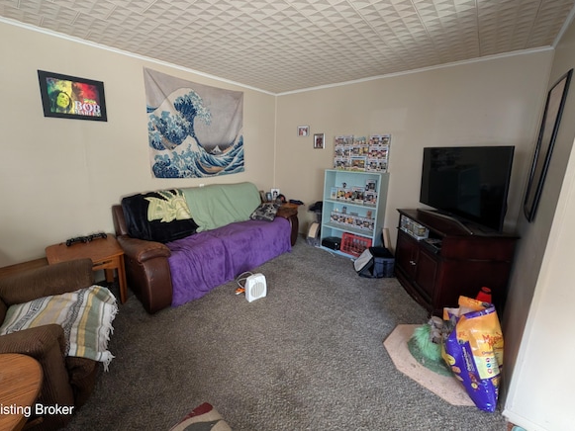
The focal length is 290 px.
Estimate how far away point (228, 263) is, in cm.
257.7
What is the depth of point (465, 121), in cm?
251.1
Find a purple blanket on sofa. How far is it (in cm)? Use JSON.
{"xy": [224, 255], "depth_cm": 254.2}
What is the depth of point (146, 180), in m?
2.726
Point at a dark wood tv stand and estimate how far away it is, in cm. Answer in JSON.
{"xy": [451, 262], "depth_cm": 206.5}
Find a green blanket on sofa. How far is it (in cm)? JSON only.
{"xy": [222, 204], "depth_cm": 308.4}
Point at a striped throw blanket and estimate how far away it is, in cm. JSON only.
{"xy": [72, 318], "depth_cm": 158.9}
